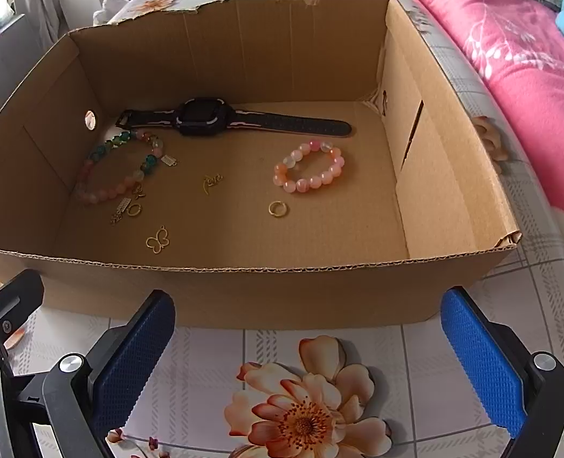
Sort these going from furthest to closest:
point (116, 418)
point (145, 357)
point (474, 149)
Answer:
point (474, 149), point (145, 357), point (116, 418)

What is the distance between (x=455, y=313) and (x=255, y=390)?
0.440 ft

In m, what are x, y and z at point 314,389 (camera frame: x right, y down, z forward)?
(0.017, 0.096, 0.181)

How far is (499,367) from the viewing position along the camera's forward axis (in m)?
0.065

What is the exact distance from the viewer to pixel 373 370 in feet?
0.601

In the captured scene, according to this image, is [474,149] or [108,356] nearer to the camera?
[108,356]

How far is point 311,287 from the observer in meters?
0.115

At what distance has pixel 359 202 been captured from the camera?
0.791 ft

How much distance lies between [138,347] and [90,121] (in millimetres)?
297

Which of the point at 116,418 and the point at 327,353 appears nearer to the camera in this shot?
the point at 116,418

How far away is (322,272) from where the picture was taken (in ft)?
0.333

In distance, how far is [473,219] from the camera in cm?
12.3

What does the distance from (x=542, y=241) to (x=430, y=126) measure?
13.1 centimetres

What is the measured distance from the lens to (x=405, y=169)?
216mm

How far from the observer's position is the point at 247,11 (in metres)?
0.222

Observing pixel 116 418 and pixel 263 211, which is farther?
pixel 263 211

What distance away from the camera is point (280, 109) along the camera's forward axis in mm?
297

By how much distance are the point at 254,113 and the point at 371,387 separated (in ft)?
0.795

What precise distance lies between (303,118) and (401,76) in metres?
0.101

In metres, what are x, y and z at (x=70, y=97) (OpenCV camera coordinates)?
(-0.203, -0.118, 0.249)

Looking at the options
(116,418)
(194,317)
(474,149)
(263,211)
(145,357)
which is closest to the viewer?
(116,418)

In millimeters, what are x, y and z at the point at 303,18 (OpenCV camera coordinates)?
(15, -168, 227)

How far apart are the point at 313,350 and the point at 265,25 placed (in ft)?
0.804
